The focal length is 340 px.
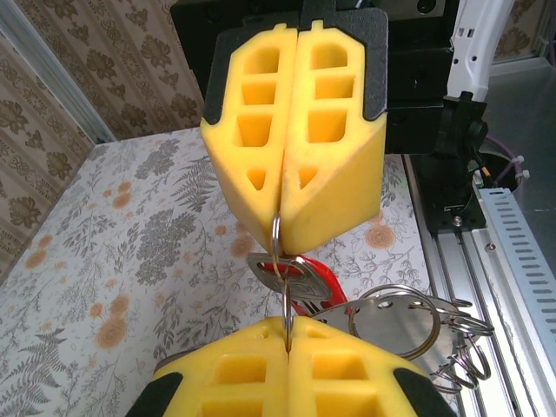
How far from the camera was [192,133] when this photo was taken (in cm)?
77.1

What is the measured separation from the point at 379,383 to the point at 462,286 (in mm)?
400

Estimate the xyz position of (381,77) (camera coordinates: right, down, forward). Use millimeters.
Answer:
(26, -34, 88)

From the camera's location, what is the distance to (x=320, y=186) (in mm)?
80

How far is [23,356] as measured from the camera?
483mm

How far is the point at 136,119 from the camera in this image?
866 millimetres

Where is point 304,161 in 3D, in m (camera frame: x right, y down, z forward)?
(0.006, -0.012, 0.082)

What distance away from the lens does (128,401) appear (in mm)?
405

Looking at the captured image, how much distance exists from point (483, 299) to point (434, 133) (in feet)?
1.07

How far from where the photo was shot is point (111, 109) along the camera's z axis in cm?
84.9

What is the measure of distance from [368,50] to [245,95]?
3.6 cm

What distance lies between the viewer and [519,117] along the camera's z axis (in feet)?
1.84

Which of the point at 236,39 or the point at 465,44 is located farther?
the point at 465,44

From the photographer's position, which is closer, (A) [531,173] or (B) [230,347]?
(B) [230,347]

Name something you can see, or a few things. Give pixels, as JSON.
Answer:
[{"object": "keyring", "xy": [276, 239]}]

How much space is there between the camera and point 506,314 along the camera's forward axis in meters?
0.37

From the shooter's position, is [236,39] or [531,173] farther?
[531,173]

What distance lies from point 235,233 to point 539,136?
0.50 metres
